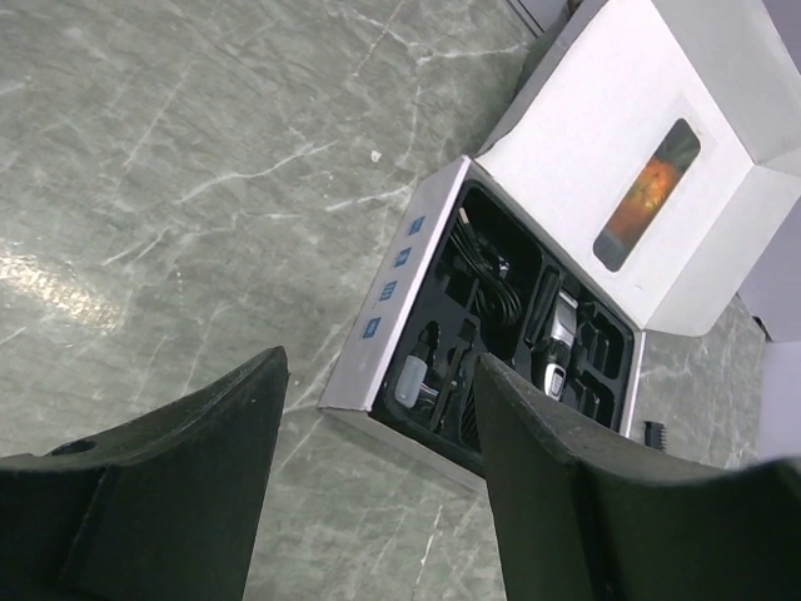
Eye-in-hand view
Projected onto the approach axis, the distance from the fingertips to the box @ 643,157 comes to 29.9 centimeters.
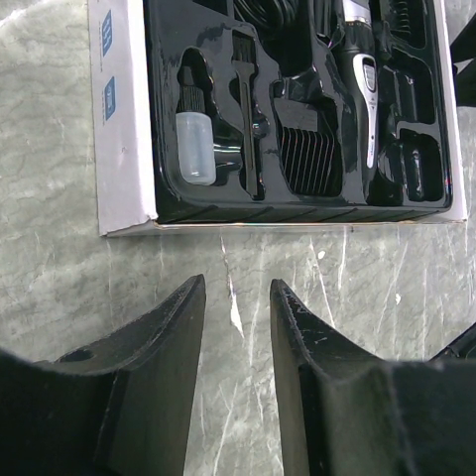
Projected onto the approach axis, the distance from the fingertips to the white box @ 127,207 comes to 2.8 centimeters.
